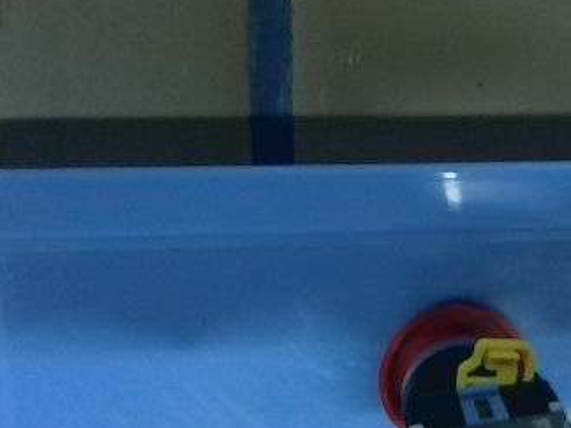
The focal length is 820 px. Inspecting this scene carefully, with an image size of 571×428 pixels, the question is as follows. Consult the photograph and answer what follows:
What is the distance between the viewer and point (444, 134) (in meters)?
0.20

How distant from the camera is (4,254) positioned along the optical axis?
0.20m

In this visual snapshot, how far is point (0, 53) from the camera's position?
0.634 ft

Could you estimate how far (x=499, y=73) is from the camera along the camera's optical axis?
191mm

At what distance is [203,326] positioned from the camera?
0.21m

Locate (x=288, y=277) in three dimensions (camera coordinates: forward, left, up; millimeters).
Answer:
(202, -1, -15)

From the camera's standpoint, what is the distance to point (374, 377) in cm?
20.8

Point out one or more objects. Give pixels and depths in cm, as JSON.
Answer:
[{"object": "button", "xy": [446, 370], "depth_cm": 16.6}]

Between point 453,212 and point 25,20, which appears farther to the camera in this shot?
point 25,20

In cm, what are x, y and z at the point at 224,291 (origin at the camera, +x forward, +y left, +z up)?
(20.3, 1.5, -1.9)

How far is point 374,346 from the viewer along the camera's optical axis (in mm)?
206

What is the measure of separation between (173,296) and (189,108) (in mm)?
46

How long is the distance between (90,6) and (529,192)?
0.351 feet

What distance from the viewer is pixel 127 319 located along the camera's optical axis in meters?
0.21

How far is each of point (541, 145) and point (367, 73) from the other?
0.153 ft

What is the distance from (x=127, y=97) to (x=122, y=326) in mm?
56

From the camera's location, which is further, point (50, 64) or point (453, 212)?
point (50, 64)
